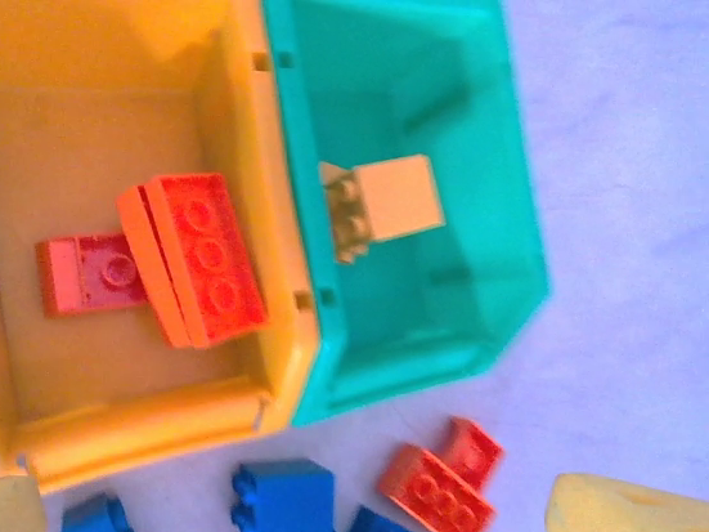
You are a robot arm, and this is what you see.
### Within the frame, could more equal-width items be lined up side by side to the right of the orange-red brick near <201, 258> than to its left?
Yes.

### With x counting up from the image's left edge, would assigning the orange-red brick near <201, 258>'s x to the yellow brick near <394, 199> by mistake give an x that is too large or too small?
Too small.

